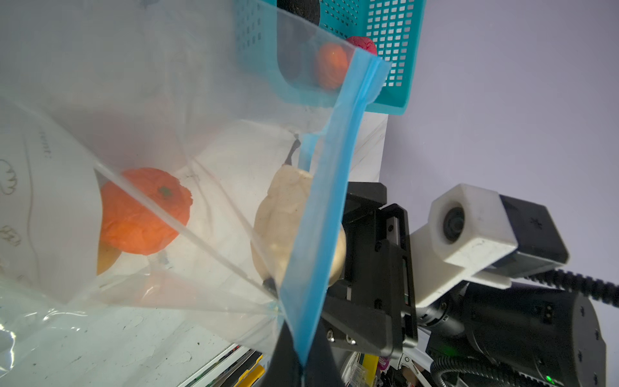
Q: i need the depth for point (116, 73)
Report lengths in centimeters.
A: approx. 18.5 cm
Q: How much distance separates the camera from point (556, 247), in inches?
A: approx. 3.7 in
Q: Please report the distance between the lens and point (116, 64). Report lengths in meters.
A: approx. 0.184 m
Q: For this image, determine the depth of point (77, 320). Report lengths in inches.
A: approx. 8.0 in
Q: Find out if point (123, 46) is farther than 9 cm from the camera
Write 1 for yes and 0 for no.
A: 1
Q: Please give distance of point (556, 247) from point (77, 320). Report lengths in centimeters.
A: approx. 35.2 cm
